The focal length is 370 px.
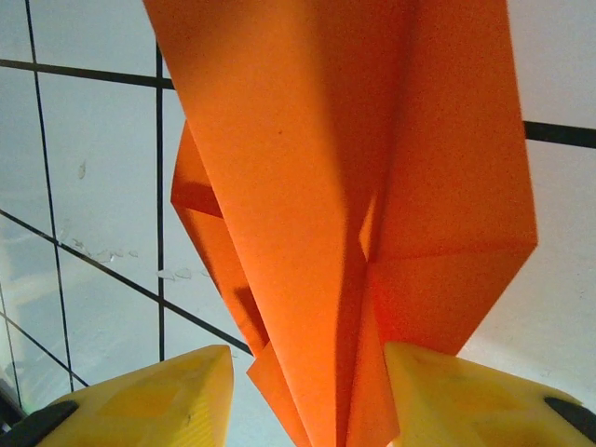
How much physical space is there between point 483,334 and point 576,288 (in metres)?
0.026

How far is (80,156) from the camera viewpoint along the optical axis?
189 mm

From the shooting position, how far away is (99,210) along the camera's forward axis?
191mm

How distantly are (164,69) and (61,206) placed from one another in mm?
120

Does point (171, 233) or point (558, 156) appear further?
point (171, 233)

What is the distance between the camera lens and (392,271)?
0.324 ft

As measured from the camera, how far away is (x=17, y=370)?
32.2 cm

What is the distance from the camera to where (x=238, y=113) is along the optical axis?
67 mm

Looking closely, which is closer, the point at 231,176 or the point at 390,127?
the point at 231,176

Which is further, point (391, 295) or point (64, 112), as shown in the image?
point (64, 112)

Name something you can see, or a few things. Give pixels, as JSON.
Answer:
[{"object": "plane", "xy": [373, 169]}]

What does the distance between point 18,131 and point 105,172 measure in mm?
90

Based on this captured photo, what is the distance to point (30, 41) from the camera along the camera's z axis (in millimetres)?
190

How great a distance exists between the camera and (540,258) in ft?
0.293

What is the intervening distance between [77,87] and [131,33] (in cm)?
5.0

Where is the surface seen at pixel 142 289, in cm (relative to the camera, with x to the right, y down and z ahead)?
(-7.8, 3.1, 18.5)

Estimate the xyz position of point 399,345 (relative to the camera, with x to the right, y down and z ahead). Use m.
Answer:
(0.024, 0.028, 0.085)

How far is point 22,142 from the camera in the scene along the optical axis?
0.721ft
